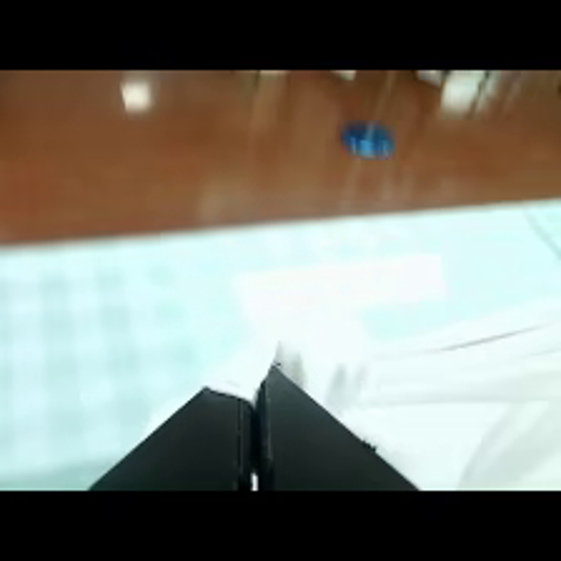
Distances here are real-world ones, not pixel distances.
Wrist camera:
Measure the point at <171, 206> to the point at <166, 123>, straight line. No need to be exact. 21 centimetres
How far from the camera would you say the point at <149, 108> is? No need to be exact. 103 centimetres
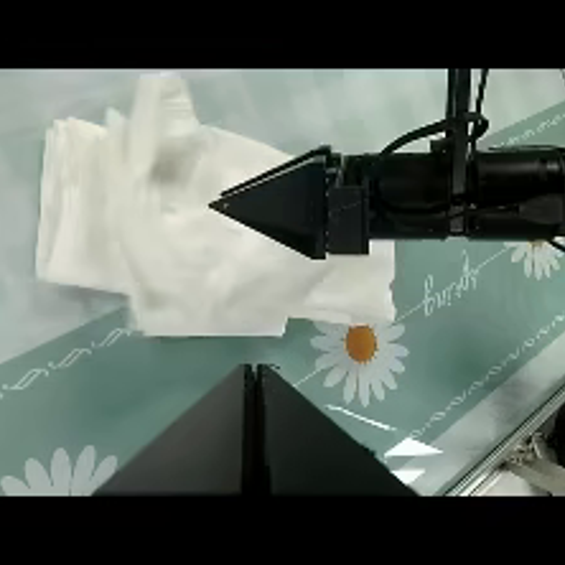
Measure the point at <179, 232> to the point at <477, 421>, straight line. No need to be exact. 39 centimetres
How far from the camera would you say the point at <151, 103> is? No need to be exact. 51 centimetres
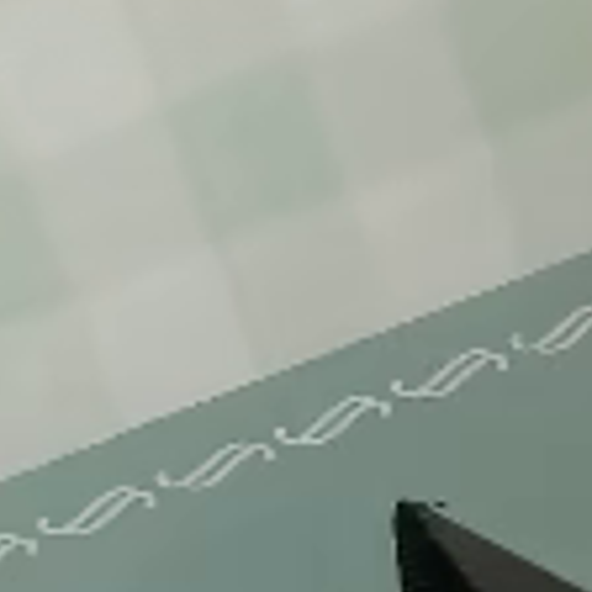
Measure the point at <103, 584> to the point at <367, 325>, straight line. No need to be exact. 10 centimetres
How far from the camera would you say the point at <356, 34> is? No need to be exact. 33 centimetres
